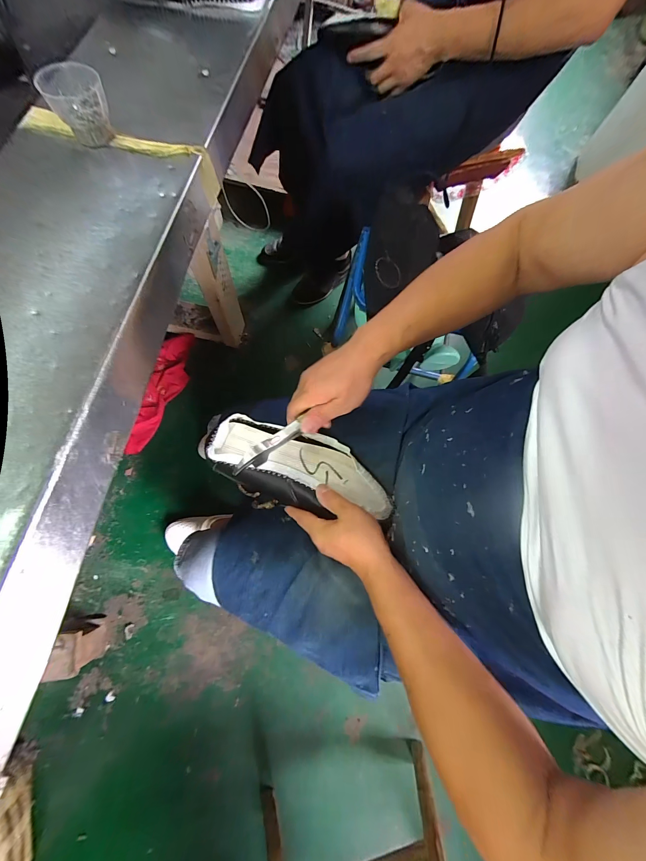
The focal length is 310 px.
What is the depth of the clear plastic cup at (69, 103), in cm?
35.6
